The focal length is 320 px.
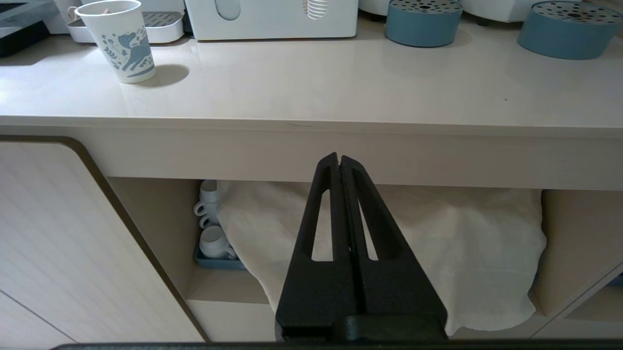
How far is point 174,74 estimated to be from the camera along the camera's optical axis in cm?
45.7

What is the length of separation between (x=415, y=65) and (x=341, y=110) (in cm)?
17.1

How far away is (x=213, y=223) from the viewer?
2.546 feet

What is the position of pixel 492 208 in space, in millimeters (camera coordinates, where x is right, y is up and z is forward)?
(364, -65, 647)

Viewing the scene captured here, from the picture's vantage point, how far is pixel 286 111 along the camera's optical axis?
377 millimetres

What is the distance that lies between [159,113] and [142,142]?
0.053m

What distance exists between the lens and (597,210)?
1.837 feet

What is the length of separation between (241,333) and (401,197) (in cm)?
55.0

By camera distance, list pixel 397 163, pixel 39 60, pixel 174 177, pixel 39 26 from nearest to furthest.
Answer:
pixel 397 163
pixel 174 177
pixel 39 60
pixel 39 26

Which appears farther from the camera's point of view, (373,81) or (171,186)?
(171,186)

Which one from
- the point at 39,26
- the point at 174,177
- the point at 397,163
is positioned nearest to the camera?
the point at 397,163

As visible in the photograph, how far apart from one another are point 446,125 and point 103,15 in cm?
41.8

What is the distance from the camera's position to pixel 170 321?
77.0cm

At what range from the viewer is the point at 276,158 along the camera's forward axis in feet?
1.328

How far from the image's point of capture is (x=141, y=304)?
71.4cm

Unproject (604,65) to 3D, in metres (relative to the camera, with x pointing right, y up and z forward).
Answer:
(0.421, 0.161, 0.461)

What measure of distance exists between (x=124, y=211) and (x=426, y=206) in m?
0.548

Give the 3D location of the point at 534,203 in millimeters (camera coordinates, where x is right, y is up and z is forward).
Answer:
(469, -58, 673)

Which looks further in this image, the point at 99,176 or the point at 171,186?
the point at 171,186

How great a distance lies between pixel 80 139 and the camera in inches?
16.22

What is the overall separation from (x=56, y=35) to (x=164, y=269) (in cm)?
48.5

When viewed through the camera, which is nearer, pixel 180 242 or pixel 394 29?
pixel 394 29

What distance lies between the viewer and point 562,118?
1.183 feet
